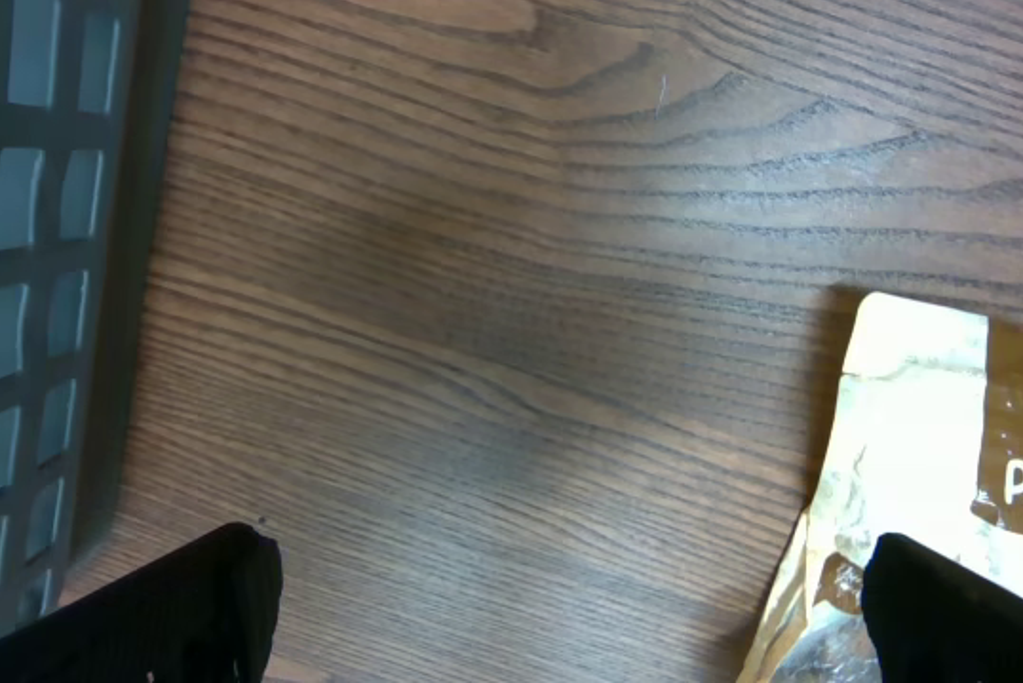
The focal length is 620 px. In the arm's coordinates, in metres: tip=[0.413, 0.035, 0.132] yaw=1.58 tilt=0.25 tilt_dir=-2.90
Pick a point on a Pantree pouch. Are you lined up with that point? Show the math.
Pantree pouch: at (1001, 434)
Going straight down, the gripper lands at: (585, 352)
Error right in the image ≈ 0.133 m
Error up in the image ≈ -0.016 m
Image right, in the arm's axes = (cos(yaw), sin(yaw)) = (cos(1.58), sin(1.58)) = (-0.009, 1.000)
Image up, in the arm's axes = (-sin(yaw), cos(yaw)) = (-1.000, -0.009)
Move = error right × image right + error up × image up = 0.133 × (-0.009, 1.000) + (-0.016) × (-1.000, -0.009) = (0.015, 0.133) m
Target = tip + move = (0.413, 0.035) + (0.015, 0.133) = (0.428, 0.168) m
Distance to move = √(0.015² + 0.133²) = 0.134 m
Lined up (within 0.02 m)? 0.134 ≥ 0.02, so no
